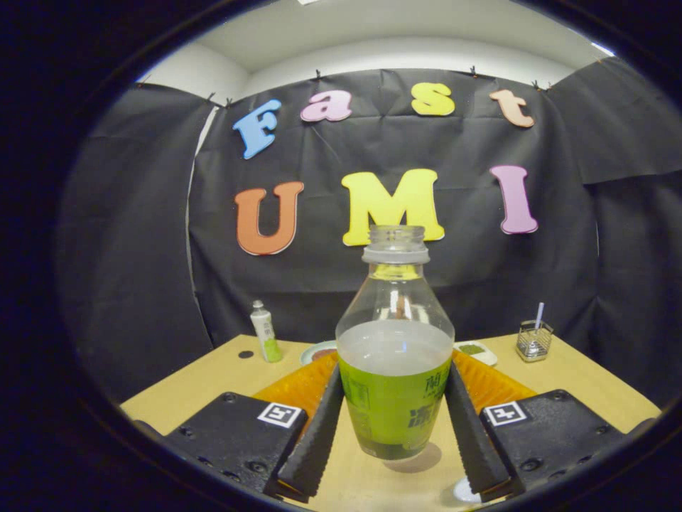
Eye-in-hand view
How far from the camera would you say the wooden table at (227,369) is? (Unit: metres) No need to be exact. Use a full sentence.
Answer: In this image, the depth of the wooden table at (227,369) is roughly 0.55 metres.
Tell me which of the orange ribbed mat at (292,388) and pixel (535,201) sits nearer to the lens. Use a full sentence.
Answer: Of the orange ribbed mat at (292,388) and pixel (535,201), the lower depth value goes to the orange ribbed mat at (292,388).
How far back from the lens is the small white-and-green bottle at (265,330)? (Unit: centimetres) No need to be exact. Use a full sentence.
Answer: The small white-and-green bottle at (265,330) appears at a camera distance of 59 centimetres.
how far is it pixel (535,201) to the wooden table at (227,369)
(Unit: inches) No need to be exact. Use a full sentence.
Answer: The distance separating pixel (535,201) and the wooden table at (227,369) is roughly 49 inches.
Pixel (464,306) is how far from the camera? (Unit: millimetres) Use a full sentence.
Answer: Looking through the camera, pixel (464,306) is about 667 millimetres away.
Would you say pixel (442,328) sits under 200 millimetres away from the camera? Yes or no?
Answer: Yes.
